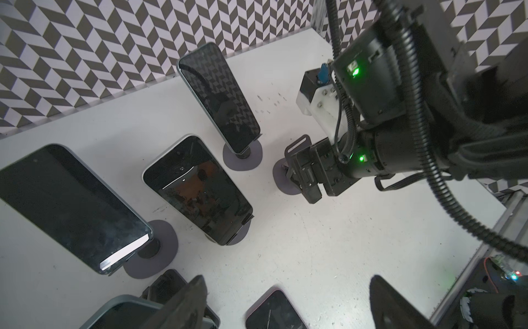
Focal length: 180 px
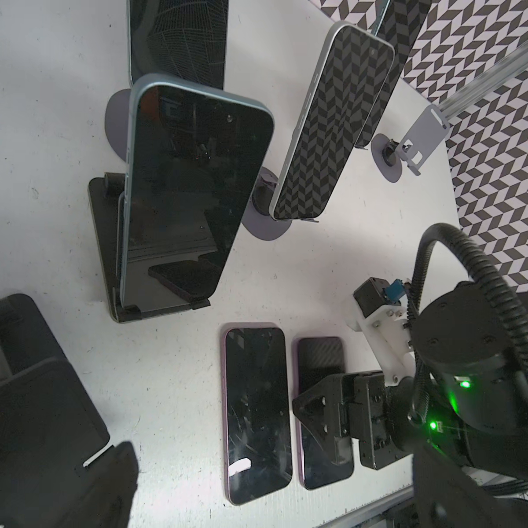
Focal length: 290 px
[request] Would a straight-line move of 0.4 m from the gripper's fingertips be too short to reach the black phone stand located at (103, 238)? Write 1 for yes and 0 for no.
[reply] 0
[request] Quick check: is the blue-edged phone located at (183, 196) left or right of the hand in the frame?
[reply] left
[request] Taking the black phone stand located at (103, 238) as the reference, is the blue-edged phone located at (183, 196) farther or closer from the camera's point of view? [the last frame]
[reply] closer
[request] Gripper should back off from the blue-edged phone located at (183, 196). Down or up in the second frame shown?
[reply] down
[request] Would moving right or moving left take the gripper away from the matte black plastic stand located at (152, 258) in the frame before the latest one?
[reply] right
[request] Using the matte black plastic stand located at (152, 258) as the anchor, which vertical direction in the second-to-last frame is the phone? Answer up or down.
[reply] up
